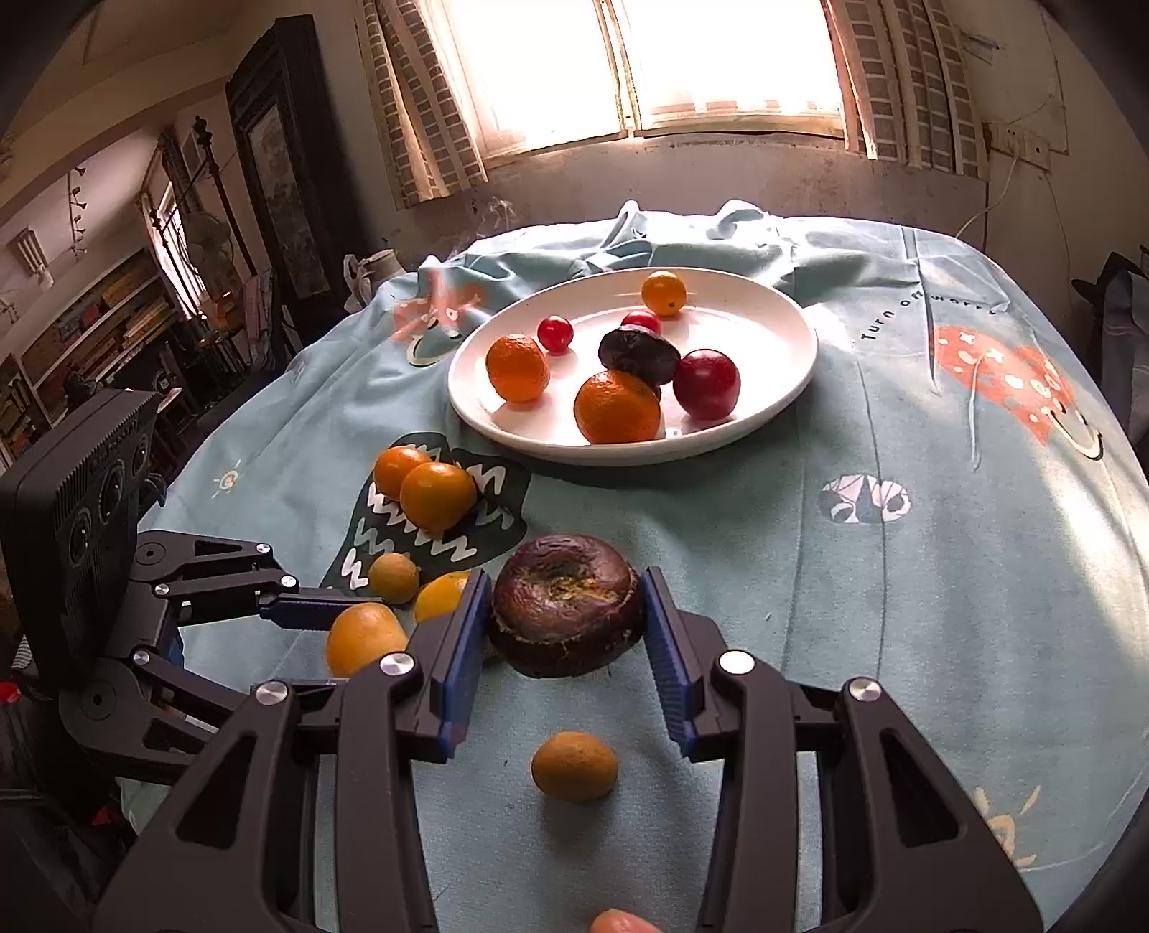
Looking at this photo, is the dark wrinkled purple fruit at (632, 348) or the dark brown wrinkled fruit at (568, 601) farther from where the picture was taken? the dark wrinkled purple fruit
To grasp the dark brown wrinkled fruit at (568, 601), what opening width is needed, in cm? approximately 3.7 centimeters
For this image, determine the depth of the plate. (in cm) approximately 32.1 centimeters
how big is the dark wrinkled purple fruit at (632, 348) lengthwise
(in cm) approximately 4.1 centimeters
Depth to the light blue patterned cloth, please. (in cm) approximately 14.7 centimeters
